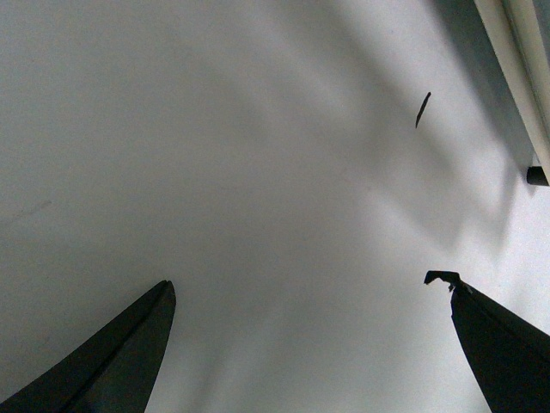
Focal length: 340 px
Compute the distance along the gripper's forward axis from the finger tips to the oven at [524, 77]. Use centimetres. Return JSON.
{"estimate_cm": 10.2}
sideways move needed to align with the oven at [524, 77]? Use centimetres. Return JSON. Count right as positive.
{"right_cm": 11.6}
